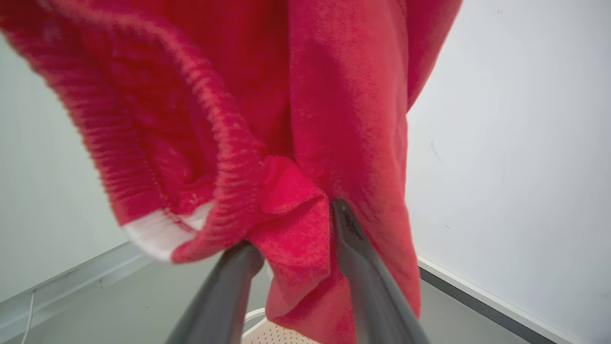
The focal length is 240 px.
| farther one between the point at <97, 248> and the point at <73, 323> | The point at <97, 248> |
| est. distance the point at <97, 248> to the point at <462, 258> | 91.3 centimeters |
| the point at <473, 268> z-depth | 53.9 centimeters |
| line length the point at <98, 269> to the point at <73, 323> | 15.1 centimeters |
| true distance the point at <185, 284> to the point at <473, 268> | 69.5 centimeters |
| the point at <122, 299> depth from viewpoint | 53.4 centimeters |
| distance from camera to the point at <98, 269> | 59.1 centimeters |
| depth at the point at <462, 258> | 55.0 centimeters |
